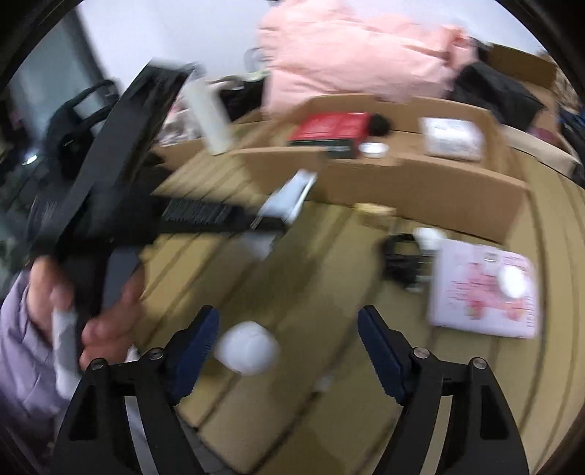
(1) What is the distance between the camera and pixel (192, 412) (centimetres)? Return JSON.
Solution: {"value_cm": 14.0}
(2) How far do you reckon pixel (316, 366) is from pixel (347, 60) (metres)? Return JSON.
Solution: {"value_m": 0.441}
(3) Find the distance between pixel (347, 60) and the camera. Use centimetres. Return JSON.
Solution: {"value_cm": 28.1}
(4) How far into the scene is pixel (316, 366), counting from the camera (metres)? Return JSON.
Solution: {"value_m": 0.145}
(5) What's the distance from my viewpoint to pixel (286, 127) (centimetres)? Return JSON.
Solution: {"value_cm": 32.1}
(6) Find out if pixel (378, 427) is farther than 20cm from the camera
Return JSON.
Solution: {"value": false}
